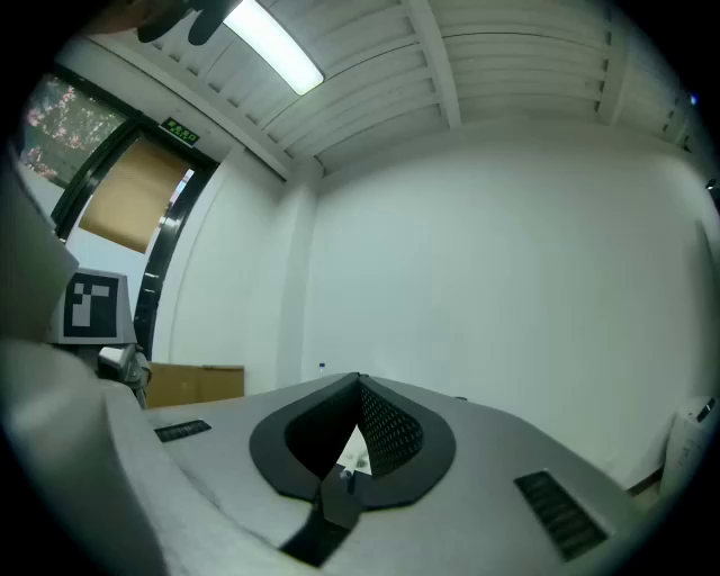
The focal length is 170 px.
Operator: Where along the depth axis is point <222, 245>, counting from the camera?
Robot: 111cm.
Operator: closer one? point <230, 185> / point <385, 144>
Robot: Point <230, 185>.
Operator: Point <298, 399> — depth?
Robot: 7cm.
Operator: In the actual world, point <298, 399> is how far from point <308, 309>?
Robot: 121cm.
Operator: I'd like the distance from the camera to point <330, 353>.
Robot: 104cm.
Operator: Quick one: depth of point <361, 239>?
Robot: 119cm.
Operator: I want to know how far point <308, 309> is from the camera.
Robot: 123cm.
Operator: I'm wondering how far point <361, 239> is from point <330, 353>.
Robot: 81cm.
